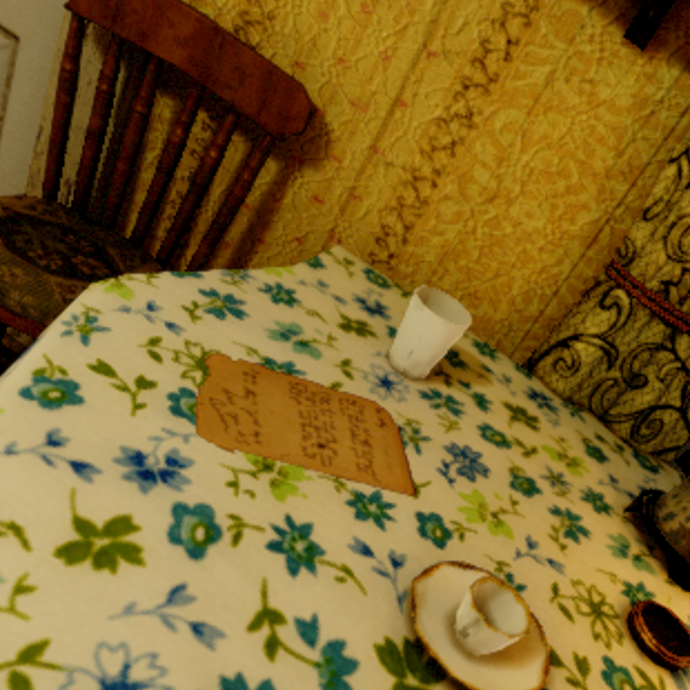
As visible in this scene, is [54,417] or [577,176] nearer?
[54,417]

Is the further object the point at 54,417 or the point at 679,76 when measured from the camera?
the point at 679,76

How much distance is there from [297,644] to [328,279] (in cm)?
86

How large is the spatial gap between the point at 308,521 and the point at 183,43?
3.71ft

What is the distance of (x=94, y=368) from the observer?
93cm

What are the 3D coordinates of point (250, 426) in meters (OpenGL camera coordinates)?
(-0.12, -0.11, -0.97)

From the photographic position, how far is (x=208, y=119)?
5.91 ft

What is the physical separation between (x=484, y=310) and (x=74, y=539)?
118 cm

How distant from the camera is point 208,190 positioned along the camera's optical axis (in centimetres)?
186

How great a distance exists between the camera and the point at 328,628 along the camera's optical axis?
2.43ft

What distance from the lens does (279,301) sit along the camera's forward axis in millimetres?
1288

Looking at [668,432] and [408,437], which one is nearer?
[408,437]

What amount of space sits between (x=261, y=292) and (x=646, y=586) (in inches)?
32.2

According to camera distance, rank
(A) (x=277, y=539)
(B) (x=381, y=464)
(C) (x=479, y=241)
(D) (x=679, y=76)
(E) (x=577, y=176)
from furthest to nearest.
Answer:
(C) (x=479, y=241), (E) (x=577, y=176), (D) (x=679, y=76), (B) (x=381, y=464), (A) (x=277, y=539)

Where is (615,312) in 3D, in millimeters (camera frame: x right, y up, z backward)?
(564, 62, -1444)

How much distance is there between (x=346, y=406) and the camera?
111 centimetres

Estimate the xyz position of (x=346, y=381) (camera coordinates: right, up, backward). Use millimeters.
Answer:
(6, -66, -1172)

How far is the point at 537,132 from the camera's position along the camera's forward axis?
1534 mm

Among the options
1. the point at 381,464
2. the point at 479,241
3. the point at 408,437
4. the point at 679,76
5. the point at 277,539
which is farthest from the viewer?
the point at 479,241

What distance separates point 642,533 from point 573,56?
0.94 meters

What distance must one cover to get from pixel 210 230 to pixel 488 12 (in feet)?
2.45

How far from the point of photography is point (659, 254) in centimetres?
137

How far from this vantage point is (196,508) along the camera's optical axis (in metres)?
0.81
